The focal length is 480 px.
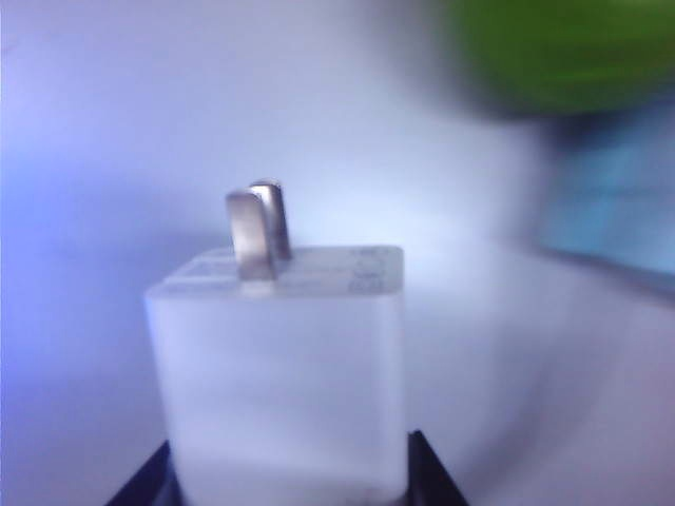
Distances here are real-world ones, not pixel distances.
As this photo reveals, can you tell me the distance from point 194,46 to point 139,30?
1.6cm

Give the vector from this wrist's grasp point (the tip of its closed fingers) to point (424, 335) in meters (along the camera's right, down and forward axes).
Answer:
(0.037, -0.008, 0.072)

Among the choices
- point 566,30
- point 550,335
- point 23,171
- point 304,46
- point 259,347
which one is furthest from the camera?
point 550,335

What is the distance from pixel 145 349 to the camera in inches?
5.73

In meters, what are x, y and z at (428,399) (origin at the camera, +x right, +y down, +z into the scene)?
(0.030, 0.051, 0.167)

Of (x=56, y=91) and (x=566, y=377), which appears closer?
(x=56, y=91)

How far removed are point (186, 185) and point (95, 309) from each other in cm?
4.5

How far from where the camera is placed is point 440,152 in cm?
17.0

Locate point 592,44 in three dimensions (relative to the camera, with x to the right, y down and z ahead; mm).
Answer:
(60, -50, 116)

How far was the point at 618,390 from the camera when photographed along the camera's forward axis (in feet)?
0.612

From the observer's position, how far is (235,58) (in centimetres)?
15.2

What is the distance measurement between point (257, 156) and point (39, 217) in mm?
65

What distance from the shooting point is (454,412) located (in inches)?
6.68

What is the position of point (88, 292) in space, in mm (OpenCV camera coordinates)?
(-75, 12, 142)

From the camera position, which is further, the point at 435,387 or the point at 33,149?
the point at 435,387

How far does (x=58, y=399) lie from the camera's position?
0.459ft

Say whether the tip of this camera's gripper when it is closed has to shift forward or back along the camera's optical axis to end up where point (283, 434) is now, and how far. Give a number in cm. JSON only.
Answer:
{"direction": "back", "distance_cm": 2.3}

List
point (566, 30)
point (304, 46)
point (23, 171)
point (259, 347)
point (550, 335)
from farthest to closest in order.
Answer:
point (550, 335)
point (304, 46)
point (23, 171)
point (566, 30)
point (259, 347)

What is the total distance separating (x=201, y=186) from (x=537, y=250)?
12.1 centimetres

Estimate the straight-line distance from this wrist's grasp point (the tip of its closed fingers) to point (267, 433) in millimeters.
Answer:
25

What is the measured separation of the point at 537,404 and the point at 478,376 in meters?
0.026

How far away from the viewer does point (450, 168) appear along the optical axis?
0.170 m

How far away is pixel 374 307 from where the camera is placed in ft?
0.229

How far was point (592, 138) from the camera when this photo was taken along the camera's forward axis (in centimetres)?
16.6

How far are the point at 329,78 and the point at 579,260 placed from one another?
11.5 cm

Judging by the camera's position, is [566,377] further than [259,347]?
Yes

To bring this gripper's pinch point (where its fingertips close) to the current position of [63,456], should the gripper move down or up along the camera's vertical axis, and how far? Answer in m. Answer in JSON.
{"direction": "down", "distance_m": 0.023}
